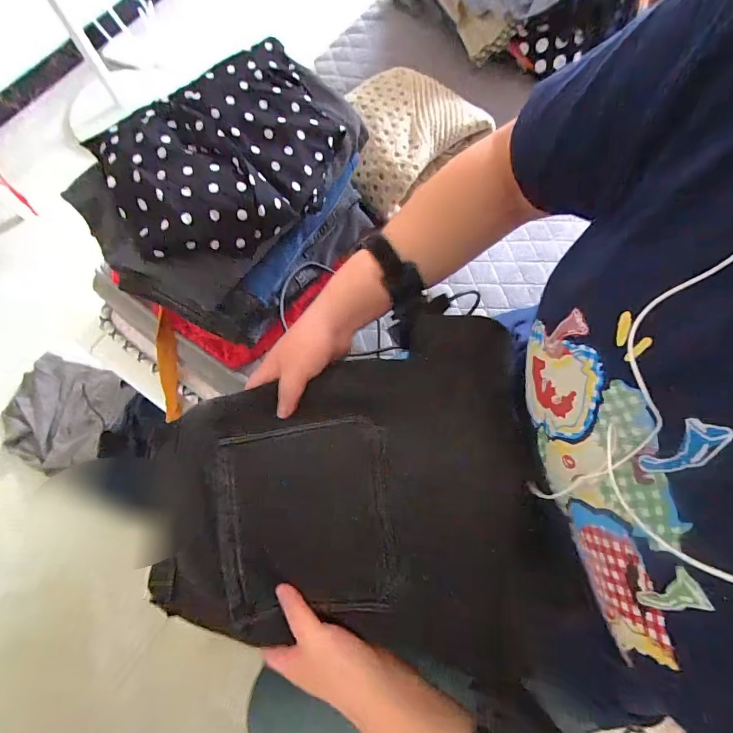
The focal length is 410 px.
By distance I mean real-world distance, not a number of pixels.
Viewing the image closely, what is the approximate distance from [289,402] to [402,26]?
0.86m

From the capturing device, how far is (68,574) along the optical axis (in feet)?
3.30

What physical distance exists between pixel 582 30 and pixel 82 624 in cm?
165.2

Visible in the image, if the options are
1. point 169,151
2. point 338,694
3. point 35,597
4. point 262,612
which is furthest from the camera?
point 35,597

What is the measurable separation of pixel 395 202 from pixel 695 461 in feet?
1.76

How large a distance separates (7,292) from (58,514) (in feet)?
2.51

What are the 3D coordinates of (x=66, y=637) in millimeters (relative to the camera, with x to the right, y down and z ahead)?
(-713, 643, 979)

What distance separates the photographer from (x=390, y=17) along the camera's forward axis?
83.4cm

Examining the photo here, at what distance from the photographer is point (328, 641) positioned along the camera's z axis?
1.101 ft

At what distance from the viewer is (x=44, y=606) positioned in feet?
3.24

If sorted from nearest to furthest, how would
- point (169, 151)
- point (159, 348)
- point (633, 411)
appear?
point (633, 411) → point (169, 151) → point (159, 348)

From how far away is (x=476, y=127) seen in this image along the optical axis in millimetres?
671

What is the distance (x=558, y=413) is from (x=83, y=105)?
169.0 cm

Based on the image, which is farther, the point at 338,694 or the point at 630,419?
the point at 338,694

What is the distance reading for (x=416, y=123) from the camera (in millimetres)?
627

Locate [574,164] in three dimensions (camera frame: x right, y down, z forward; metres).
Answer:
(0.161, -0.156, 0.317)

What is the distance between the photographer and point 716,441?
177 millimetres

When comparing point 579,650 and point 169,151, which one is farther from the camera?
point 169,151

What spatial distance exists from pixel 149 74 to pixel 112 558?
1645mm

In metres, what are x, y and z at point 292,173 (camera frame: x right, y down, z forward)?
(-0.080, -0.209, 0.445)

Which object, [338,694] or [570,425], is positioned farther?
[338,694]

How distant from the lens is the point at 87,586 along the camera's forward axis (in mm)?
1003

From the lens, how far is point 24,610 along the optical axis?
97.7 cm
